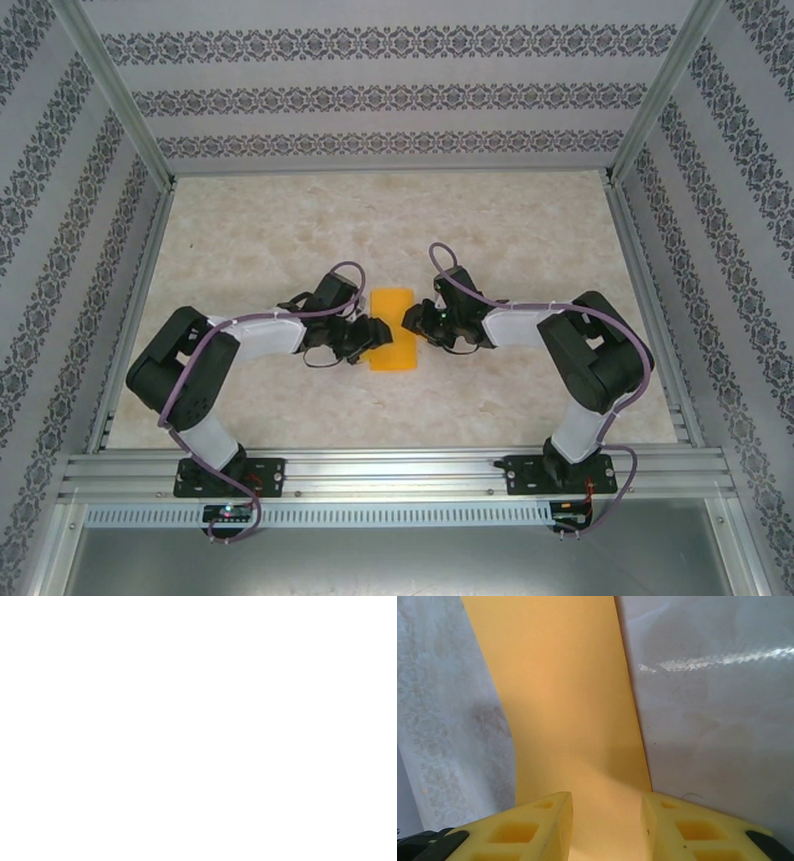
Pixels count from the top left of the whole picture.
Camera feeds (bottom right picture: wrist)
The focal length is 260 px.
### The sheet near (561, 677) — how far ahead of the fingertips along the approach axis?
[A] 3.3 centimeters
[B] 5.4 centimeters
[A] 3.3 centimeters

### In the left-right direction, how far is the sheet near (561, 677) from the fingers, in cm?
1.9 centimeters to the left

